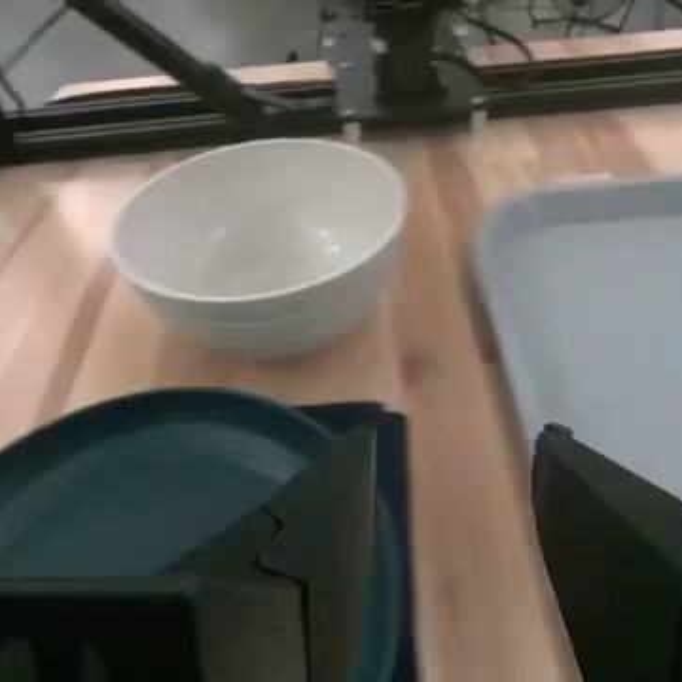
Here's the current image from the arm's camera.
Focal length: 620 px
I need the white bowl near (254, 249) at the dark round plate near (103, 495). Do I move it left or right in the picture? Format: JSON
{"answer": "left"}
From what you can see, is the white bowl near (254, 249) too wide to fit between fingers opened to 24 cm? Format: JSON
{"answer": false}
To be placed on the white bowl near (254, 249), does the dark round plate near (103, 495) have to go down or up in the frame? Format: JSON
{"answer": "up"}
